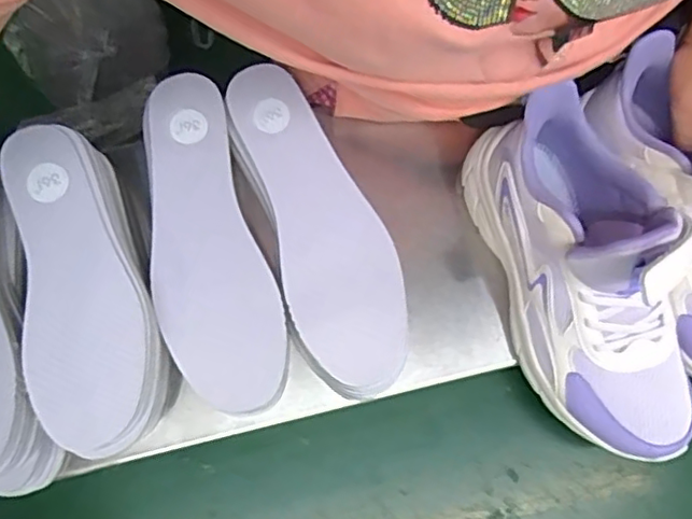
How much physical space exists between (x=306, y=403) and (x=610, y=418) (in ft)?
0.680

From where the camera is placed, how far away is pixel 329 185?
0.458m

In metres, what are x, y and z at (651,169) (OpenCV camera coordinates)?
(0.201, -0.059, 0.430)

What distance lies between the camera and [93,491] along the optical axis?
0.464 meters

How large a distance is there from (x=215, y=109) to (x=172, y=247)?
107mm

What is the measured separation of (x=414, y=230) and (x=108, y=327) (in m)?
0.238

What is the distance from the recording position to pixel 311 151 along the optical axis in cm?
46.4

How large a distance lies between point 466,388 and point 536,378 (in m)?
0.052

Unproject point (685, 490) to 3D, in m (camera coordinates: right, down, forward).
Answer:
(0.252, 0.171, 0.487)

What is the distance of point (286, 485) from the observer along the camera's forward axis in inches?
18.64

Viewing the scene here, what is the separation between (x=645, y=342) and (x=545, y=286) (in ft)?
0.234

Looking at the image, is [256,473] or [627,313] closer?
[627,313]

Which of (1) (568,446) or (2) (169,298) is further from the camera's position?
(1) (568,446)

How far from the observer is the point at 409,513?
0.476 m

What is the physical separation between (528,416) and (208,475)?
0.242 m

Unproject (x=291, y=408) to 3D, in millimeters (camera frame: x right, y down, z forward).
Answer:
(-40, 108, 470)

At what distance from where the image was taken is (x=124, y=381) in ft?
1.280

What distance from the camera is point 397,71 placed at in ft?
0.964

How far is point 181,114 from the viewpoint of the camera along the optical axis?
46.8 cm

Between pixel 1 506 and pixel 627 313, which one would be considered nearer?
pixel 627 313

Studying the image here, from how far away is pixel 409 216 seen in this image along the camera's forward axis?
1.676 ft
